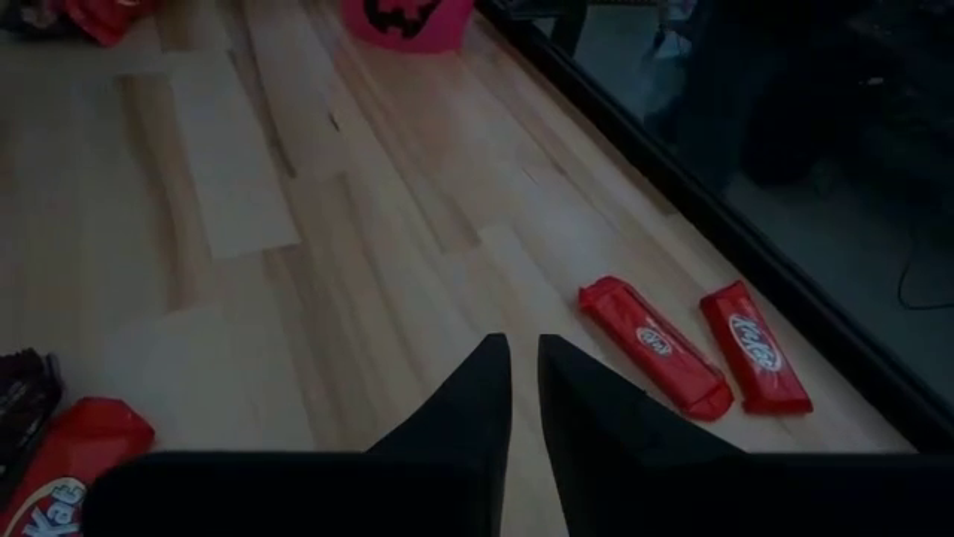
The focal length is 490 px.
How far to the left or right of where the gripper is pointing is the red KitKat bar at pixel (763, 372)? Answer in inches.
Answer:
5.3 to the right
my fingertips and the red candy at pixel (687, 378): how far apart? Answer in inches. Just the number.
Answer:
6.3
Am I supposed to move up or down in my camera frame to point at the red KitKat bar at pixel (763, 372)?
Answer:
down
